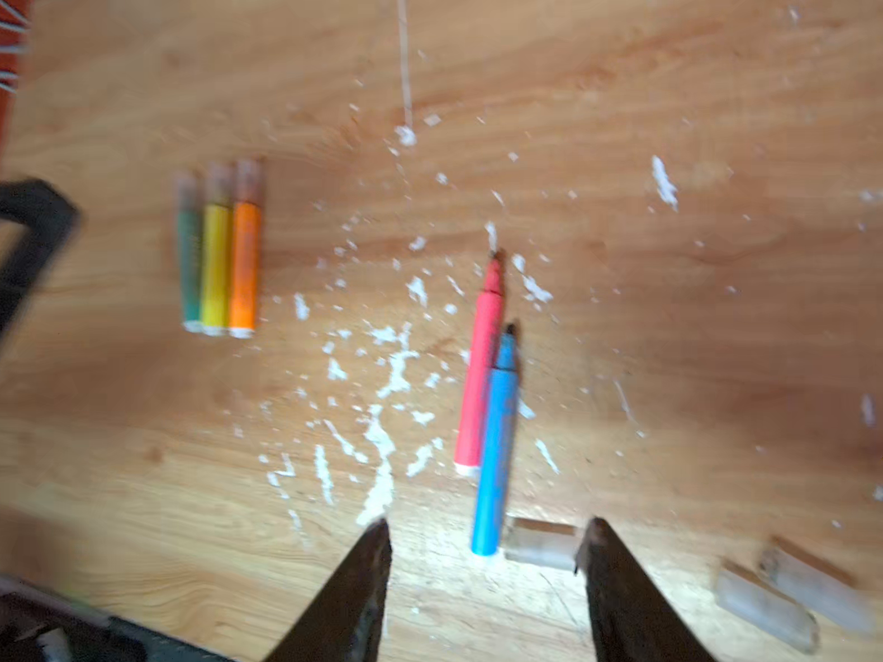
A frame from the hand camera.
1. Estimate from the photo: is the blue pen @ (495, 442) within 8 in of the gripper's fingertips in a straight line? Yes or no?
yes
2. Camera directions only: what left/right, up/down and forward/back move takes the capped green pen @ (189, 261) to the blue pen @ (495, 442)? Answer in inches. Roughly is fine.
10 to the right / 4 down / 4 back
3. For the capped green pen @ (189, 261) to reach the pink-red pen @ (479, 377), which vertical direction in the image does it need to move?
down
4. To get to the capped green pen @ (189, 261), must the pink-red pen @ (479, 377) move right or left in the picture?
left
